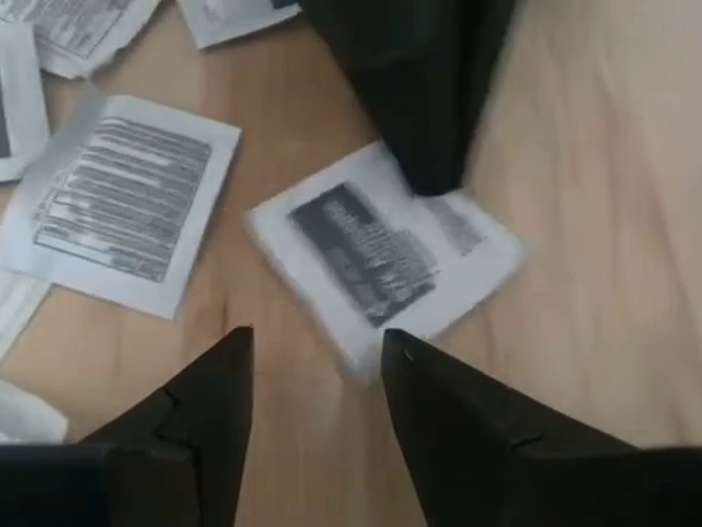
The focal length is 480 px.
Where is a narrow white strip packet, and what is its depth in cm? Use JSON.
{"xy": [108, 211], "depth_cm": 12.1}
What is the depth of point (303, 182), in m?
0.125
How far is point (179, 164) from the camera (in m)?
0.126
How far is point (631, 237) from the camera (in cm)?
12.3
